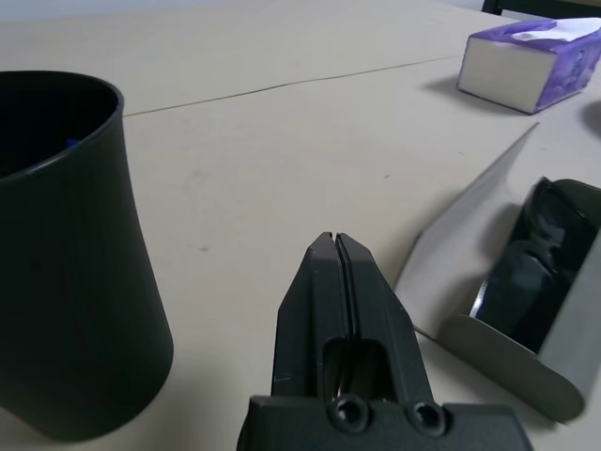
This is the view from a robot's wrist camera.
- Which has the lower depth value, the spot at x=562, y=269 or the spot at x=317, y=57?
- the spot at x=562, y=269
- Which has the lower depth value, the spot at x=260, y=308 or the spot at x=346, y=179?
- the spot at x=260, y=308
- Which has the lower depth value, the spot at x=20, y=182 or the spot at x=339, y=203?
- the spot at x=20, y=182
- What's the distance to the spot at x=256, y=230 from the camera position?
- approximately 25.5 cm
